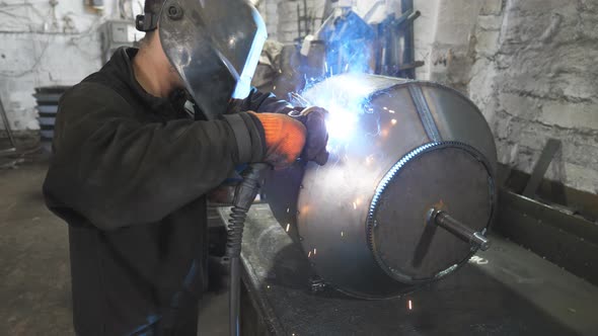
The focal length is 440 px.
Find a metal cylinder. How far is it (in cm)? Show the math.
Location: (389, 185)
Opposite edges: (326, 280), (450, 90)
Span in the image = √((450 − 326)² + (280 − 90)²) = 227 px
True span ≈ 48.5 cm
Depth = focal length × true span / span in the image = 440 × 48.5 / 227 = 94.0 cm
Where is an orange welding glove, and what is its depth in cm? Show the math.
Location: (282, 139)
Opposite edges: (274, 113), (290, 165)
Span in the image = √((290 − 274)² + (165 − 113)²) = 54 px
True span ≈ 10.0 cm
Depth = focal length × true span / span in the image = 440 × 10.0 / 54 = 81.5 cm
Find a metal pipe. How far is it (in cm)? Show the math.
Location: (458, 229)
Opposite edges: (428, 212), (489, 246)
Span in the image = √((489 − 428)² + (246 − 212)²) = 70 px
True span ≈ 13.8 cm
Depth = focal length × true span / span in the image = 440 × 13.8 / 70 = 86.7 cm
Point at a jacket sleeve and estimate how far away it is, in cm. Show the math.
Location: (137, 158)
Opposite edges: (52, 164), (263, 152)
Span in the image = √((263 − 52)² + (164 − 152)²) = 211 px
True span ≈ 34.5 cm
Depth = focal length × true span / span in the image = 440 × 34.5 / 211 = 71.9 cm
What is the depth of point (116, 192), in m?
0.69
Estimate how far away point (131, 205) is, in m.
0.70
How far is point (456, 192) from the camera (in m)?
0.94
